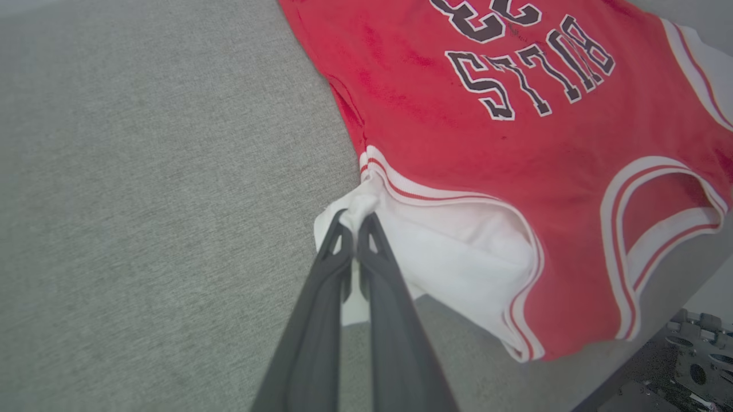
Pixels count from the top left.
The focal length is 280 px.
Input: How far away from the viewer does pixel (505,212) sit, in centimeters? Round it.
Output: 16 centimeters.
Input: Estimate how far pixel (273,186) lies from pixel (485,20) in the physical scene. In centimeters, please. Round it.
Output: 23 centimeters.
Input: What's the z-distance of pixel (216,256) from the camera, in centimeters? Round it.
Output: 15 centimeters.
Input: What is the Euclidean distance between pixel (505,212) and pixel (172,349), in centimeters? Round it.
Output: 19 centimeters.
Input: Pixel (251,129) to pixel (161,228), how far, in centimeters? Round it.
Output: 8 centimeters.
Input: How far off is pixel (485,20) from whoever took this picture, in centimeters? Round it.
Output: 24 centimeters.
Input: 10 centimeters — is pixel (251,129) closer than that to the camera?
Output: No.
